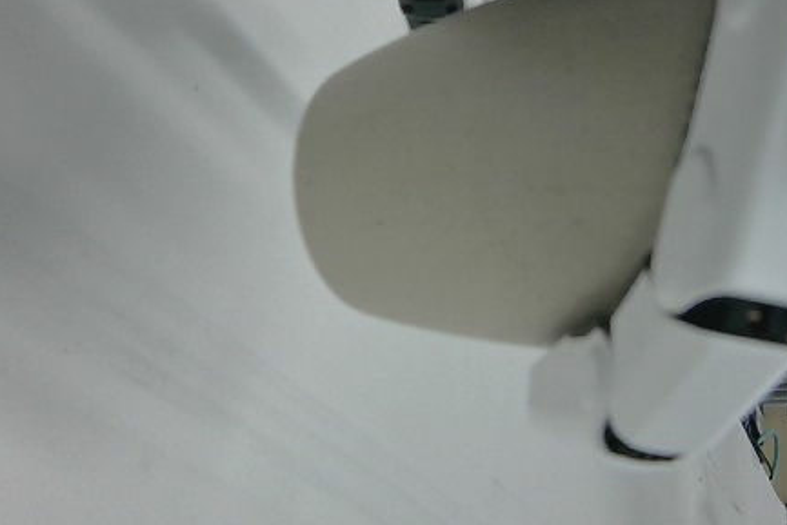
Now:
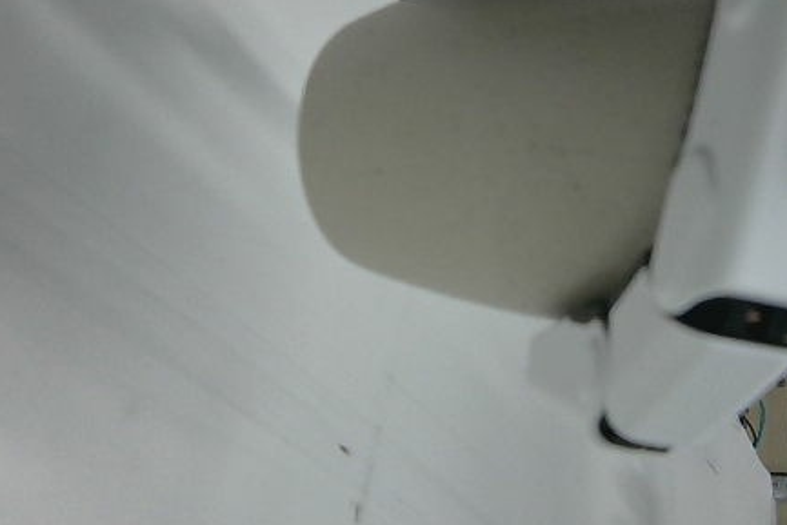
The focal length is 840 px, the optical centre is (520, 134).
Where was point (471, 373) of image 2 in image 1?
[553, 456]
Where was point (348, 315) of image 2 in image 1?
[465, 423]
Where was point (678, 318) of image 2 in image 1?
on the gripper
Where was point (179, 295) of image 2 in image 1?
[355, 432]
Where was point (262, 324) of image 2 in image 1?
[409, 444]
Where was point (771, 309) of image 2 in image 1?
on the gripper
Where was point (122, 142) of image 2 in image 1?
[315, 310]
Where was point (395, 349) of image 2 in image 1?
[498, 447]
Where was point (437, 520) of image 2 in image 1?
out of view
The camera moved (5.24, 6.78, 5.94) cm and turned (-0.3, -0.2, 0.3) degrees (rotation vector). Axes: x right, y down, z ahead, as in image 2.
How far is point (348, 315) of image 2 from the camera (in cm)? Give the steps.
In image 1: (465, 423)
Lens distortion: small
With the camera's turn undone = (465, 423) rotated by (0.3, 0.2, -0.3) degrees = (470, 418)
Disparity in x = 470 - 348 = 122 px
Pixels from centre = 470 - 520 = -50 px
Depth = (focal length · move right - pixels from centre · move ahead) / disparity = (840 · 5.24 - (-50) · 5.94) / 122 = (4401.6 - (-297)) / 122 = 4698.6 / 122 = 38.5 cm
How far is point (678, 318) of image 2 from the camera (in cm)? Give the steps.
In image 1: it moves with the camera, so can't triangulate
Estimated depth ≈ 10.5 cm
